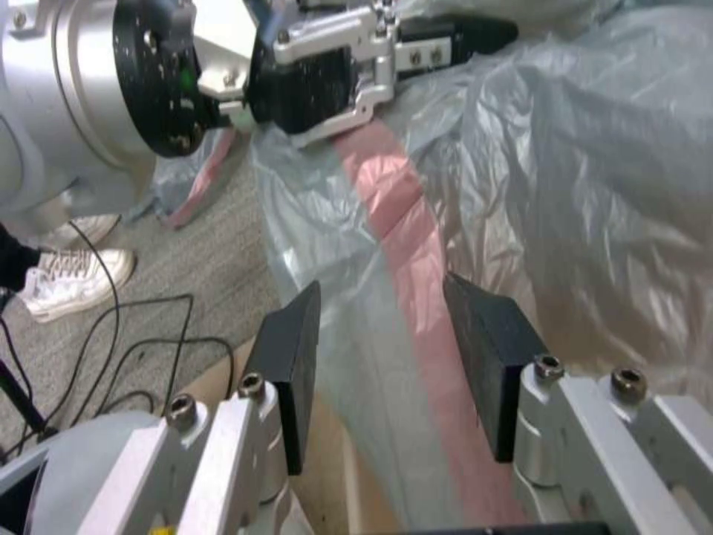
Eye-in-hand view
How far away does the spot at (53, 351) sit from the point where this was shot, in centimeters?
approx. 88.4cm
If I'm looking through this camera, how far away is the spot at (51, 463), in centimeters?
approx. 38.3cm
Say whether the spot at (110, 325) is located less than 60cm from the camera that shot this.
nope
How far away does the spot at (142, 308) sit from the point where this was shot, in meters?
approx. 0.841m
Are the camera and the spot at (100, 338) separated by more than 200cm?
nope
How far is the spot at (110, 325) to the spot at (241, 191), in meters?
approx. 0.390m
